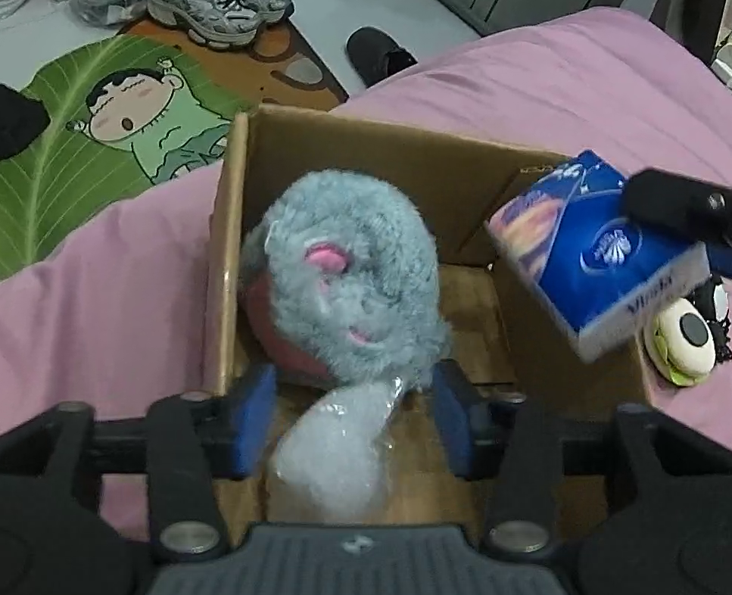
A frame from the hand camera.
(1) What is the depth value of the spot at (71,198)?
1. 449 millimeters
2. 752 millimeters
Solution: 2. 752 millimeters
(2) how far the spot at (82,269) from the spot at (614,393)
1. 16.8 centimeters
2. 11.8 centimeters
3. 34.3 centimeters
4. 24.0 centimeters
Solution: 4. 24.0 centimeters
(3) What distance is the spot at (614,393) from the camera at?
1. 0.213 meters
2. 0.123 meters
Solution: 1. 0.213 meters
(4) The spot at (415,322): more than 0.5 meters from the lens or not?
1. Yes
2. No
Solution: 2. No
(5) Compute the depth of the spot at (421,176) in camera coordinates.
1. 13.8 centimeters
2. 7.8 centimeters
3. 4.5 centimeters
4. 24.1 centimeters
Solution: 4. 24.1 centimeters
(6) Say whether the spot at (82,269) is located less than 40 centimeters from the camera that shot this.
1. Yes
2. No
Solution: 1. Yes
